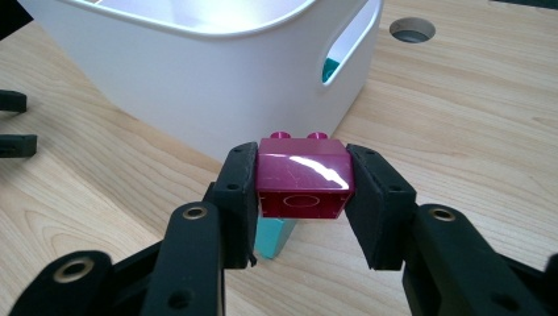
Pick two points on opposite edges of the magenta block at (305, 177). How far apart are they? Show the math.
Real size: about 3.0 cm
Edge pixels: (305, 138), (305, 217)
Apparent size = 217 - 138 = 79 px
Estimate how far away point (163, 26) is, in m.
0.12
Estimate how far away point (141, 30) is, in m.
0.13
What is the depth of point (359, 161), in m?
0.09
